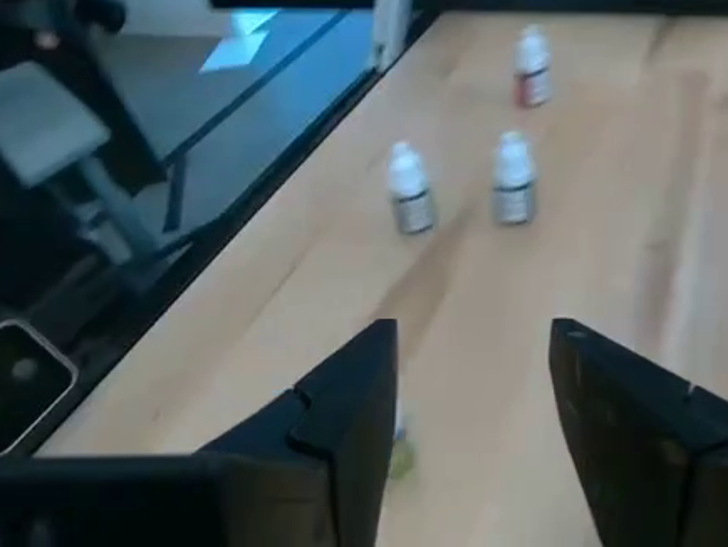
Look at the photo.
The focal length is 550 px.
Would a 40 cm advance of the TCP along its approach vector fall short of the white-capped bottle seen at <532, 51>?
nope
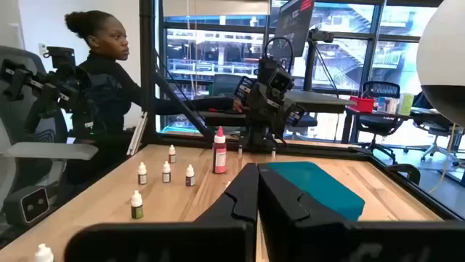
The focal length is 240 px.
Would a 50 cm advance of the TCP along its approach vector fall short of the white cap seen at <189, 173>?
nope
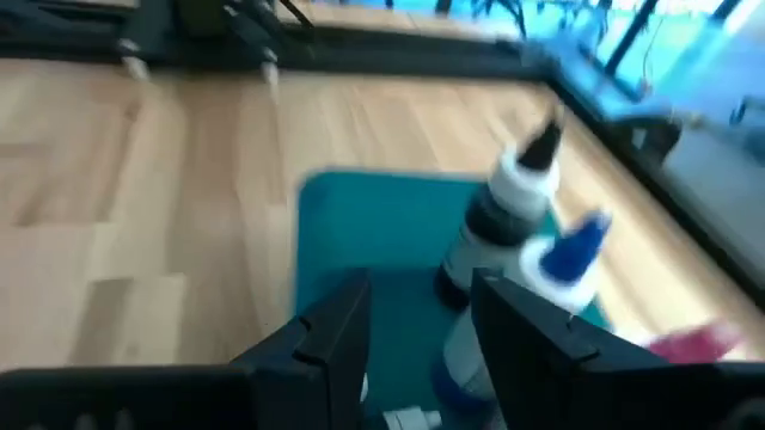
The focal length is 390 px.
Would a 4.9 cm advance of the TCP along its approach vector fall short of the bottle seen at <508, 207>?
yep
